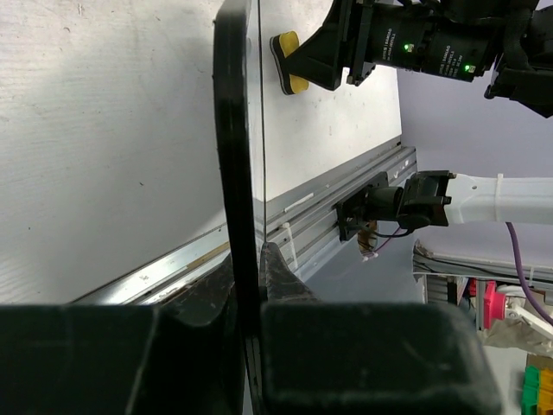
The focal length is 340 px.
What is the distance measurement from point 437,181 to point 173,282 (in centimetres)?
42.3

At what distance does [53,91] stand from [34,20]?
0.149 ft

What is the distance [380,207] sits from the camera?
0.589 m

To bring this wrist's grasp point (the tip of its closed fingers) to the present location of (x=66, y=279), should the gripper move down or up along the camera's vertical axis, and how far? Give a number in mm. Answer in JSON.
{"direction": "down", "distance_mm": 35}

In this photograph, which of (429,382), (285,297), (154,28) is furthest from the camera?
(154,28)

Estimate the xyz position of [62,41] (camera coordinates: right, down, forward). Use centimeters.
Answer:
(-14.8, -12.1, 24.0)

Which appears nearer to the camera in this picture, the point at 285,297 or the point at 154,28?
the point at 285,297

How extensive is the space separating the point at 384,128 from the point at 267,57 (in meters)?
0.379

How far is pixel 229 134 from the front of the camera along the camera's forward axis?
61mm

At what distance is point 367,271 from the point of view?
0.665 metres

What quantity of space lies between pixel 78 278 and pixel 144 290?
0.059 metres

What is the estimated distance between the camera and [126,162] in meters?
0.281

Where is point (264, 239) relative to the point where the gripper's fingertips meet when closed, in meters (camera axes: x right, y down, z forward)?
(-0.001, 0.018, 0.273)

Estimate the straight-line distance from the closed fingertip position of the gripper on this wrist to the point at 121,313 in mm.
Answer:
117

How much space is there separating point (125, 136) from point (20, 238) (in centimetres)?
10.8

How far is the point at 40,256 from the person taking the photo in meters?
0.236

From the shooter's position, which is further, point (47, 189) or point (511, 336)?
point (511, 336)

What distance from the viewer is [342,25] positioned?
0.333 meters

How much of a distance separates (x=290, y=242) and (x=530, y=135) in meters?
0.575

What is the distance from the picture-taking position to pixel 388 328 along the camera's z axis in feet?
0.105

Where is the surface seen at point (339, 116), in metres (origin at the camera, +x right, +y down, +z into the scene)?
(0.112, -0.153, 0.549)

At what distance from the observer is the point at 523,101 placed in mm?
297

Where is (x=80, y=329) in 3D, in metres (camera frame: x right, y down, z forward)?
(-0.018, 0.011, 0.032)

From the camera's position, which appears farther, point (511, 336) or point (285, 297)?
point (511, 336)

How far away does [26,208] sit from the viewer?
228 mm

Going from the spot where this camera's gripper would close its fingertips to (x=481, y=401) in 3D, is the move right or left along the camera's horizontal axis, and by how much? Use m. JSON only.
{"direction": "right", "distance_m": 0.023}

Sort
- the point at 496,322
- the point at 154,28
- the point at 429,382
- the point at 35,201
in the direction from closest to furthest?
the point at 429,382, the point at 35,201, the point at 154,28, the point at 496,322
